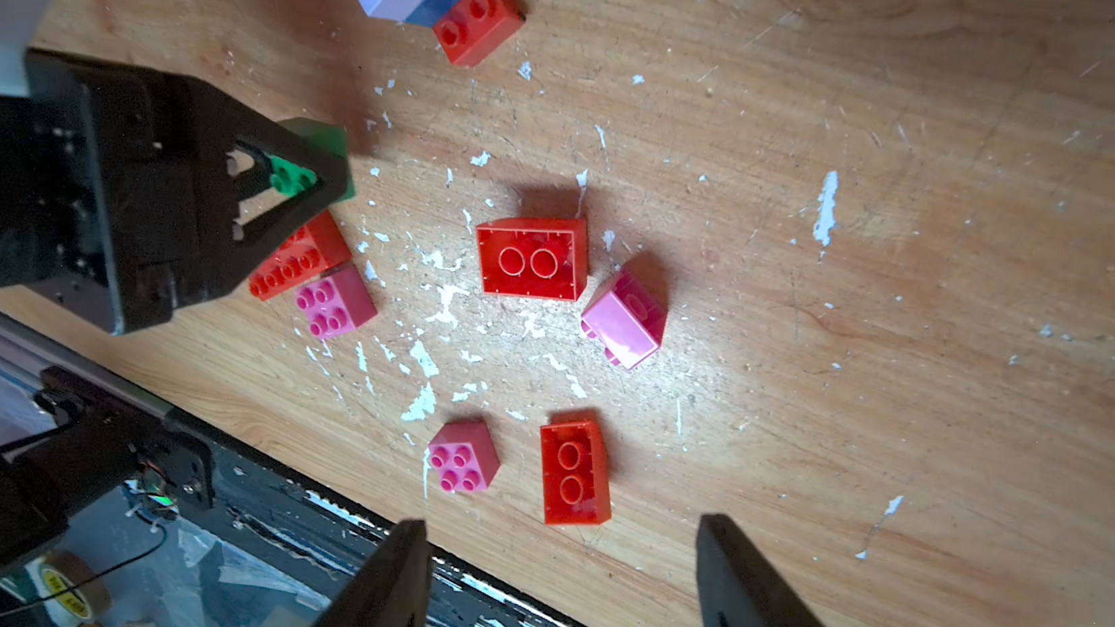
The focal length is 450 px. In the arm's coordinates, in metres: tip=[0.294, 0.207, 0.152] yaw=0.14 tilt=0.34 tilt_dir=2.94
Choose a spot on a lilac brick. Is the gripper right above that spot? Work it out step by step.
Lilac brick: at (623, 318)
Where the gripper would land: (648, 320)
Offset right in the picture ≈ -0.010 m
Offset up in the picture ≈ 0.002 m
Picture right, in the arm's axes = (cos(yaw), sin(yaw)) = (cos(0.14), sin(0.14)) = (0.990, 0.140)
Picture up, in the arm's axes = (-sin(yaw), cos(yaw)) = (-0.140, 0.990)
Move = offset right · picture right + offset up · picture up = -0.010 · (0.990, 0.140) + 0.002 · (-0.140, 0.990) = (-0.010, 0.001) m
New position = tip + move = (0.294, 0.207) + (-0.010, 0.001) = (0.284, 0.208) m
Distance to move = √((-0.010)² + 0.001²) = 0.010 m
Lined up (within 0.02 m)? 0.010 < 0.02, so yes
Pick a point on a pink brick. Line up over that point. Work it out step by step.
Pink brick: at (336, 304)
Where the gripper would land: (648, 320)
Offset right in the picture ≈ -0.178 m
Offset up in the picture ≈ -0.018 m (as if seen from straight overhead; perspective puts the point's pixel above the landing spot)
Picture right, in the arm's axes = (cos(yaw), sin(yaw)) = (cos(0.14), sin(0.14)) = (0.990, 0.140)
Picture up, in the arm's axes = (-sin(yaw), cos(yaw)) = (-0.140, 0.990)
Move = offset right · picture right + offset up · picture up = -0.178 · (0.990, 0.140) + (-0.018) · (-0.140, 0.990) = (-0.174, -0.043) m
New position = tip + move = (0.294, 0.207) + (-0.174, -0.043) = (0.120, 0.164) m
Distance to move = √((-0.174)² + (-0.043)²) = 0.179 m
Lined up before moving (within 0.02 m)? 0.179 ≥ 0.02, so no
